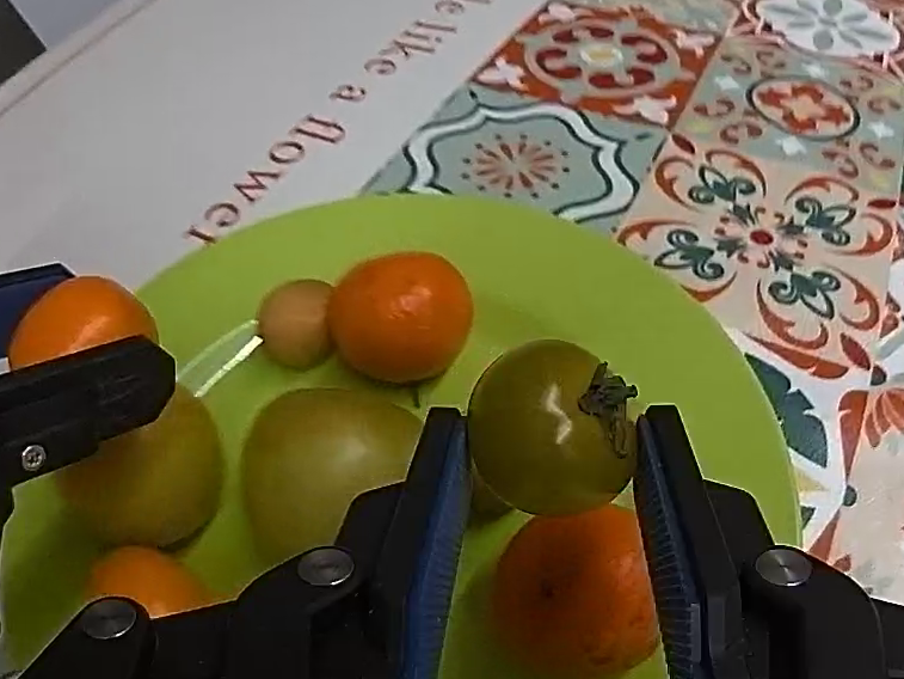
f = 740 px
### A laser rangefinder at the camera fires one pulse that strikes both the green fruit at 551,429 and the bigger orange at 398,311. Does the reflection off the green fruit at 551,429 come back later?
no

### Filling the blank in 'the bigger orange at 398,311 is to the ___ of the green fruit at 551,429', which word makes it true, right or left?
left

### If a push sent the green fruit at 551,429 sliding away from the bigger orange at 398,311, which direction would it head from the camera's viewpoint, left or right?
right

